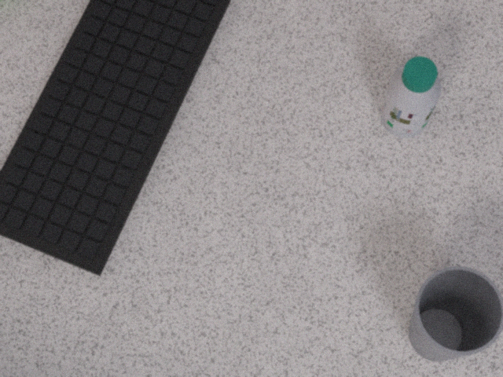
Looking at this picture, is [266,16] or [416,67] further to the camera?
[266,16]

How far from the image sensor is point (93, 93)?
37.51 inches

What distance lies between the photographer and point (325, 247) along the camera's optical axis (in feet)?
3.009

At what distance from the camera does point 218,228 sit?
3.030ft

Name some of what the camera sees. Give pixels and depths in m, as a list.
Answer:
- keyboard [102,125]: 0.939 m
- bottle [410,97]: 0.876 m

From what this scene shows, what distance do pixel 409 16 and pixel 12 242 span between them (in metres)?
0.454

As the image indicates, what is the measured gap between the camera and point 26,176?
92.6 cm

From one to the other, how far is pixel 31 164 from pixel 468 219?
41.9 centimetres

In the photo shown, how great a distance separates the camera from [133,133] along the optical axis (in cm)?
94.0

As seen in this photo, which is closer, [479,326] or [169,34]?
[479,326]

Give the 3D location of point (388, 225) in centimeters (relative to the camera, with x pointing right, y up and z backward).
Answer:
(13.0, -3.5, -92.3)

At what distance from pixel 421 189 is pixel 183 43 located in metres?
0.274

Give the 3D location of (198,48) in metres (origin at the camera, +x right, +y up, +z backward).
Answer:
(-0.053, 0.139, -0.968)

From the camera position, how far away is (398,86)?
2.885 ft

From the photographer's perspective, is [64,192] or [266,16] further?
[266,16]

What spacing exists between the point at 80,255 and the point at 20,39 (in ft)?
0.794

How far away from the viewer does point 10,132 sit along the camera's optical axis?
0.956 metres

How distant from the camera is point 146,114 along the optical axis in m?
0.946
